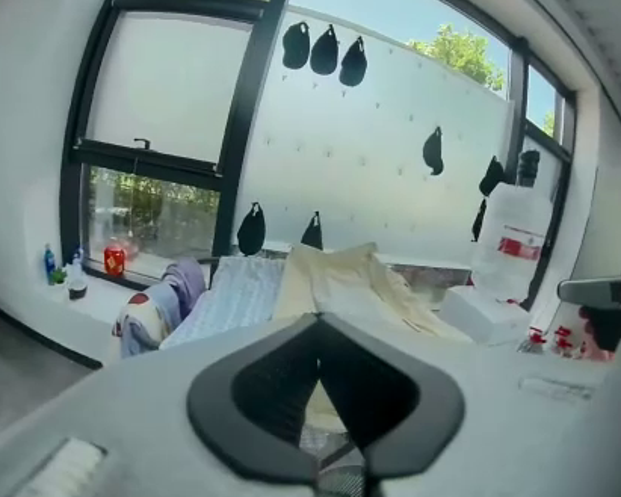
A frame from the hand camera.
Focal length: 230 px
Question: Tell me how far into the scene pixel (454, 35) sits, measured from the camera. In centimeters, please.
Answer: 87.6 centimeters.

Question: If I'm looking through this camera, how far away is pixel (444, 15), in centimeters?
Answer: 82.1 centimeters.

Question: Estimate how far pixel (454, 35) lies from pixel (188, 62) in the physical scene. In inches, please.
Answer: 61.4 inches.

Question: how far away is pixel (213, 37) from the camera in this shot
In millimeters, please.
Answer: 737 millimeters.

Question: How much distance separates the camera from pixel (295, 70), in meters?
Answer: 0.878 meters.

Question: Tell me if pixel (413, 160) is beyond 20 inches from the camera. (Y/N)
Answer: Y.

